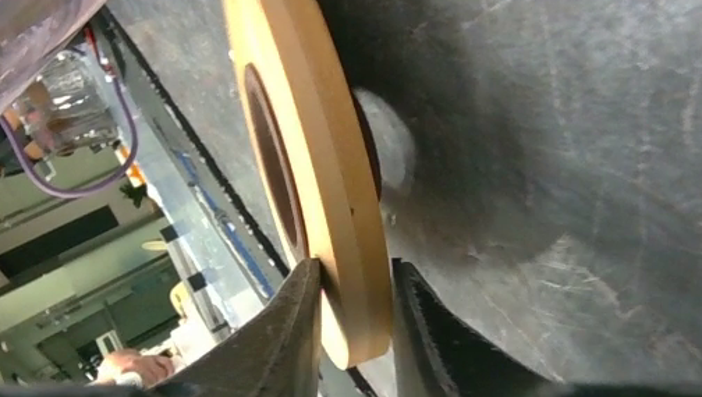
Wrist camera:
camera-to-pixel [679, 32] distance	3.1 inches
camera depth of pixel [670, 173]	3.6 inches
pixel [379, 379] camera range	12.3 inches
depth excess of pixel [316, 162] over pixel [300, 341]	1.0 inches
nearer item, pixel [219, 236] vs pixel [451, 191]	Pixel [451, 191]
